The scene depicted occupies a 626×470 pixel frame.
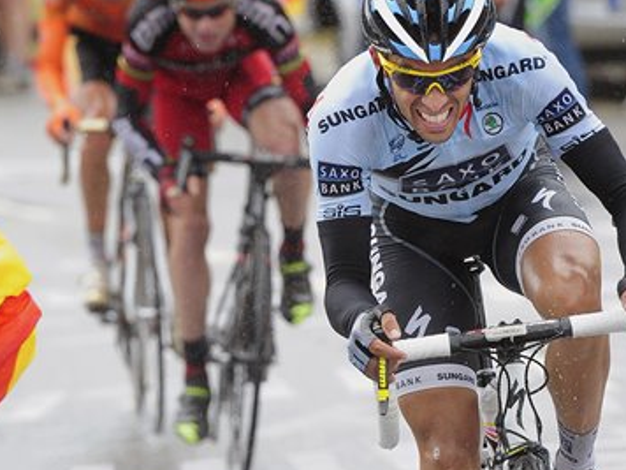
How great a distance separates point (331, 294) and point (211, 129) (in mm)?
8020

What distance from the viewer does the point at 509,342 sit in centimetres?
1080

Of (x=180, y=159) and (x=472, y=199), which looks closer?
(x=472, y=199)

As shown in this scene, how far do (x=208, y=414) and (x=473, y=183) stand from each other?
612 centimetres

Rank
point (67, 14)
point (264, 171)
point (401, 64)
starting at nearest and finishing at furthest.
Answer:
1. point (401, 64)
2. point (264, 171)
3. point (67, 14)

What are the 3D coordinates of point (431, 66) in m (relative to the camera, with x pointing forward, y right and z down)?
(11.24, 0.28, -0.40)

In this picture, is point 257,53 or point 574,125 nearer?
point 574,125

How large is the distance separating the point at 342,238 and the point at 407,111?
0.44 m

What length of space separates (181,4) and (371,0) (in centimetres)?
595

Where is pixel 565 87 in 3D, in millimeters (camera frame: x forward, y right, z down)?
(11998, 631, -369)

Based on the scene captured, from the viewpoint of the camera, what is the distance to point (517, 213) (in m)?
12.6

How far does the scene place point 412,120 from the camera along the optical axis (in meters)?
11.5

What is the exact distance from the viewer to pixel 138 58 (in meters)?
18.4

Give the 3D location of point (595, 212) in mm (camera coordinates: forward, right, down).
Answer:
(28612, 1683, -136)

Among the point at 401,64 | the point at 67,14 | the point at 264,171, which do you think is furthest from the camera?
the point at 67,14

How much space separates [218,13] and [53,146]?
1832 centimetres

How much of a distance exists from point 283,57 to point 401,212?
544cm

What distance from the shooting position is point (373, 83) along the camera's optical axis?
11892 millimetres

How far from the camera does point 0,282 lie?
13141mm

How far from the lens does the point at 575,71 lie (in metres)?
31.7

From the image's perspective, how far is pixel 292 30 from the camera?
59.9ft

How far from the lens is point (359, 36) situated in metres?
36.5
